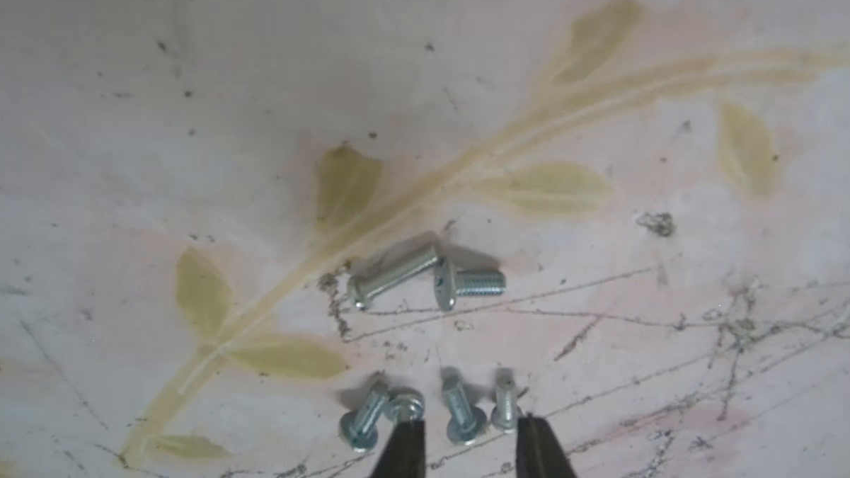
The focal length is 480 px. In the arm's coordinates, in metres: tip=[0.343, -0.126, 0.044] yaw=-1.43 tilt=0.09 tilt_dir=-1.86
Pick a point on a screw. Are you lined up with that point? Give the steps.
Screw: at (421, 258)
Where the gripper would land: (462, 324)
Offset right in the image ≈ -0.009 m
Offset up in the image ≈ 0.022 m
Image right, in the arm's axes = (cos(yaw), sin(yaw)) = (cos(-1.43), sin(-1.43)) = (0.140, -0.990)
Image up, in the arm's axes = (-sin(yaw), cos(yaw)) = (0.990, 0.140)
Move = offset right · image right + offset up · image up = -0.009 · (0.140, -0.990) + 0.022 · (0.990, 0.140) = (0.021, 0.012) m
New position = tip + move = (0.343, -0.126) + (0.021, 0.012) = (0.364, -0.114) m
Length of the move = √(0.021² + 0.012²) = 0.024 m
Lined up (within 0.02 m)? 0.024 ≥ 0.02, so no
